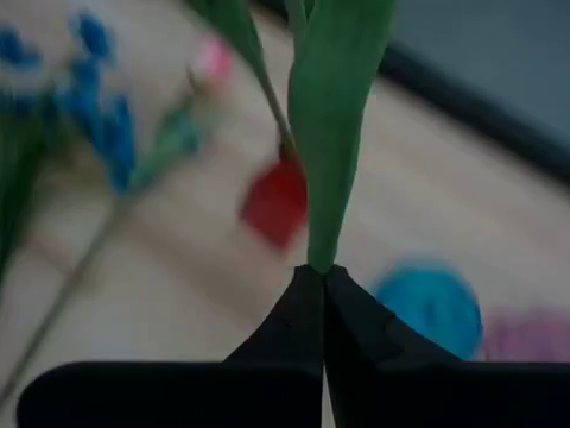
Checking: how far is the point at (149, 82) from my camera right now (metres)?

0.35 metres

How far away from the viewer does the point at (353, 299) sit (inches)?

3 inches

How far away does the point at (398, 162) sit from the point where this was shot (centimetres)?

36 centimetres

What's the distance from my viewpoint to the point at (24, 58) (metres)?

0.33 metres

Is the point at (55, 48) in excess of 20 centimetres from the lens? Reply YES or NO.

YES

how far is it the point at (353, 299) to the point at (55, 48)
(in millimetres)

377 millimetres

